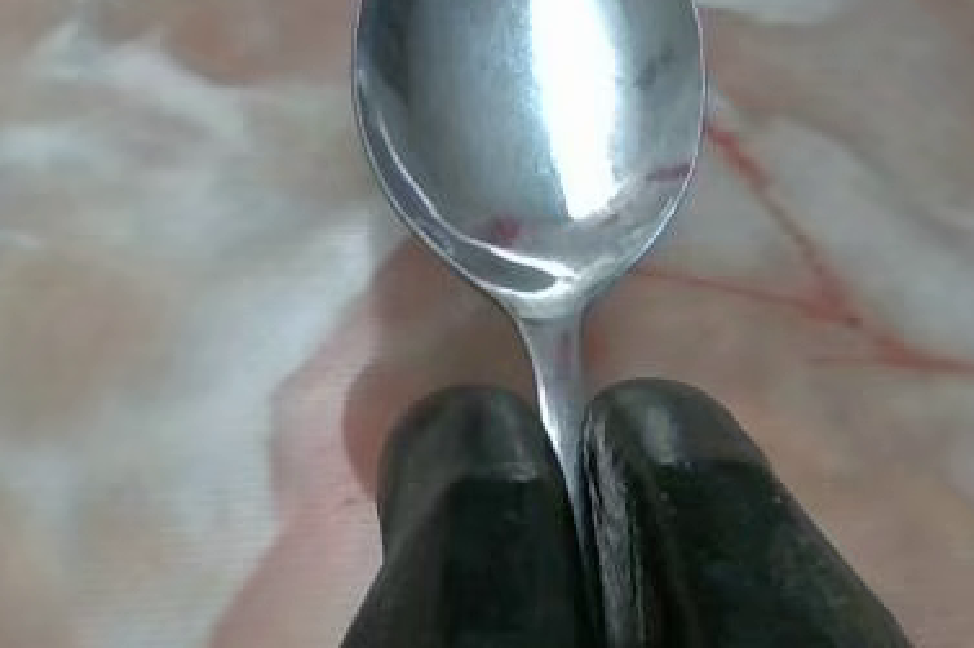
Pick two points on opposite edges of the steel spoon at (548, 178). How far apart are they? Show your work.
Physical size ≈ 3.8 cm
Edge pixels: (360, 127), (672, 212)
Size in pixels = sqrt((672 - 360)^2 + (212 - 127)^2) = 323 px
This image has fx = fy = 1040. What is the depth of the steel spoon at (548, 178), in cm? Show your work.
Depth = focal length * physical size / size in pixels = 1040 * 3.8 / 323 = 12.2 cm
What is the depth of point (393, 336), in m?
0.16
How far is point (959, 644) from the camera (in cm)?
14.2
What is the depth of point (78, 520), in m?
0.14
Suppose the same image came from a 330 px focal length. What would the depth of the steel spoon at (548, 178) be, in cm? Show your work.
Depth = focal length * physical size / size in pixels = 330 * 3.8 / 323 = 3.9 cm
